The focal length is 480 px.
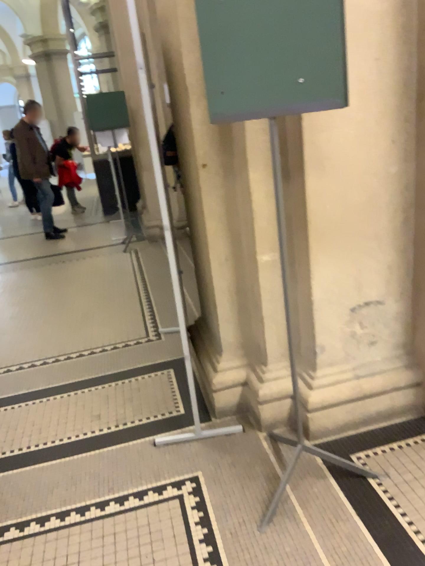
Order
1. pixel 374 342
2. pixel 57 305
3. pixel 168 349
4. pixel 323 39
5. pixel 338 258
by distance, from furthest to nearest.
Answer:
1. pixel 57 305
2. pixel 168 349
3. pixel 374 342
4. pixel 338 258
5. pixel 323 39

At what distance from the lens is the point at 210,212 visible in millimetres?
2176

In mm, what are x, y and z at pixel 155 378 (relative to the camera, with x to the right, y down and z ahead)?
(-351, 583, 2863)

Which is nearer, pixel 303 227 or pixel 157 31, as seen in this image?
pixel 303 227

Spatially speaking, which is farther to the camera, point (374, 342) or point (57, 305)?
point (57, 305)

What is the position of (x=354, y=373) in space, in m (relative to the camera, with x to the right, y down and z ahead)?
(0.64, 0.42, 2.18)

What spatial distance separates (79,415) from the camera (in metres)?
2.59

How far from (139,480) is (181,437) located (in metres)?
0.31

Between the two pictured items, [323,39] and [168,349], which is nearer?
[323,39]

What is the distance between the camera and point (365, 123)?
1862 mm

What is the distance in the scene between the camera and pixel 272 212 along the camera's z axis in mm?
1993

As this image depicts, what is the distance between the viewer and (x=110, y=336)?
3545 mm

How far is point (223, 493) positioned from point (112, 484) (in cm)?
49

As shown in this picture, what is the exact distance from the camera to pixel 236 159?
6.75 ft

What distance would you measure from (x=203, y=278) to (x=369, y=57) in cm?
120

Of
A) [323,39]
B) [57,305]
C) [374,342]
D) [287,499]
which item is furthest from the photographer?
[57,305]

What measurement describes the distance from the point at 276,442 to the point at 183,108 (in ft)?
5.20

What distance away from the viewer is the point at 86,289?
15.2 ft

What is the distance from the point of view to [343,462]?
1946 millimetres

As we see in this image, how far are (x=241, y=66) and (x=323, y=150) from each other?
528mm

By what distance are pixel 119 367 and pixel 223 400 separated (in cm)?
91

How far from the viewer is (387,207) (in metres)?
2.00

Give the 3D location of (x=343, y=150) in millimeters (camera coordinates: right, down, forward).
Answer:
(511, -517, 1875)
